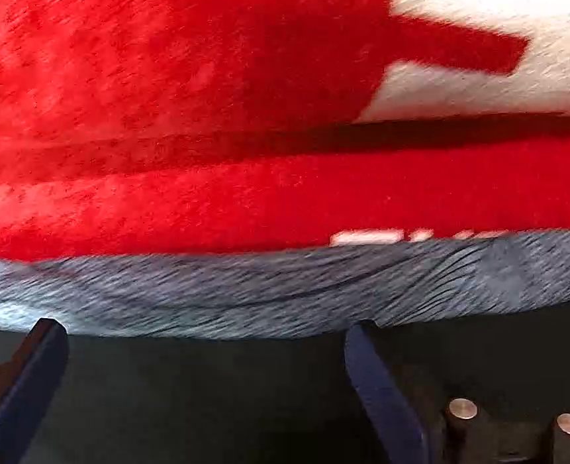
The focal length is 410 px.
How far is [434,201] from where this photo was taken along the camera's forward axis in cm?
20.3

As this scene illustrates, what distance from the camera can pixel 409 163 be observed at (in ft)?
0.67

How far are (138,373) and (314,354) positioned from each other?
8.3cm

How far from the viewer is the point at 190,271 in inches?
7.30

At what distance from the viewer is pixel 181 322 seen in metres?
0.18

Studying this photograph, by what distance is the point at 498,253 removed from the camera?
198 mm

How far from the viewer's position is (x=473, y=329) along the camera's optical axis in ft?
0.62

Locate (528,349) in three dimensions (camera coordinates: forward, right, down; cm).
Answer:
(18.8, 13.6, 6.4)

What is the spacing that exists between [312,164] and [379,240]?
1.95 inches

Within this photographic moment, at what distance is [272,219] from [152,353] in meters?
0.09

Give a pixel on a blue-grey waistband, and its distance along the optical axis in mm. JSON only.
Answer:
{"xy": [202, 297], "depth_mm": 186}

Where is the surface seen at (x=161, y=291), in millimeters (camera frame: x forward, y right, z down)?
(184, -57, 28)

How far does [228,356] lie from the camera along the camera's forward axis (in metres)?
0.18

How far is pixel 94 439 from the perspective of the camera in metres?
0.16

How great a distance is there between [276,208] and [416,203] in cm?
7.3
